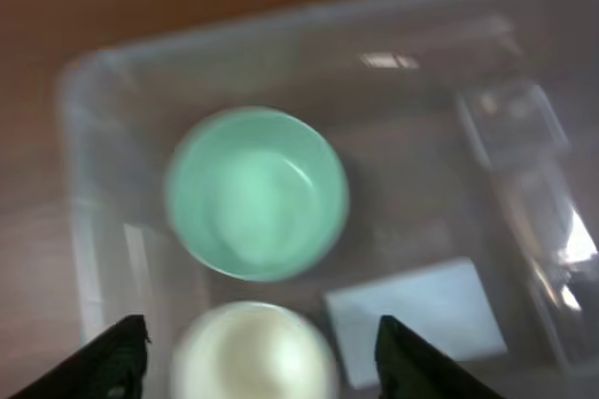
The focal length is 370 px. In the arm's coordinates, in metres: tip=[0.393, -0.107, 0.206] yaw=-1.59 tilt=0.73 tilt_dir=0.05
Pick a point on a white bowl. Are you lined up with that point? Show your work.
White bowl: at (254, 360)
Where the gripper would land if it went straight down: (273, 319)
Offset right in the picture ≈ -0.011 m
Offset up in the picture ≈ -0.022 m
Picture right, in the arm's axes = (cos(yaw), sin(yaw)) = (cos(-1.59), sin(-1.59)) = (-0.019, -1.000)
Picture up, in the arm's axes = (-sin(yaw), cos(yaw)) = (1.000, -0.019)
Move = offset right × picture right + offset up × picture up = -0.011 × (-0.019, -1.000) + (-0.022) × (1.000, -0.019) = (-0.022, 0.011) m
Goal = tip + move = (0.393, -0.107) + (-0.022, 0.011) = (0.371, -0.096) m
Distance to move = √((-0.022)² + 0.011²) = 0.025 m
Lined up (within 0.02 m)? 0.025 ≥ 0.02, so no
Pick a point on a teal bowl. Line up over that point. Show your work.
Teal bowl: at (258, 200)
Where the gripper would land if it went straight down: (273, 319)
Offset right in the picture ≈ -0.015 m
Offset up in the picture ≈ 0.089 m
Picture right, in the arm's axes = (cos(yaw), sin(yaw)) = (cos(-1.59), sin(-1.59)) = (-0.019, -1.000)
Picture up, in the arm's axes = (-sin(yaw), cos(yaw)) = (1.000, -0.019)
Move = offset right × picture right + offset up × picture up = -0.015 × (-0.019, -1.000) + 0.089 × (1.000, -0.019) = (0.089, 0.013) m
Goal = tip + move = (0.393, -0.107) + (0.089, 0.013) = (0.482, -0.094) m
Distance to move = √(0.089² + 0.013²) = 0.090 m
Lined up to begin with (within 0.02 m)? 0.090 ≥ 0.02, so no
